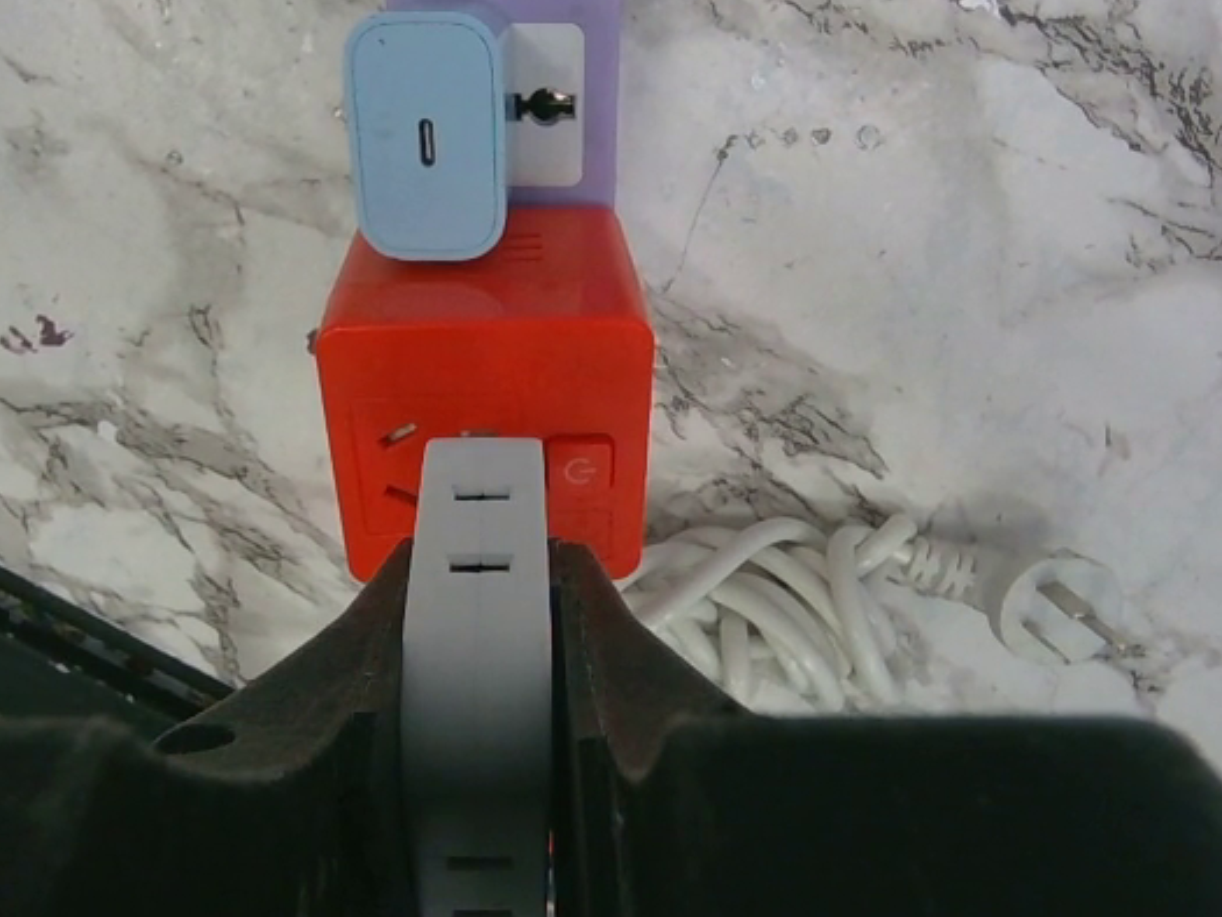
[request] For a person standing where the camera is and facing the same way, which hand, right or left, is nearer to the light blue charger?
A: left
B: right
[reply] A: left
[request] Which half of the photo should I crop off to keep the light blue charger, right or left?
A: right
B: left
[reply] A: right
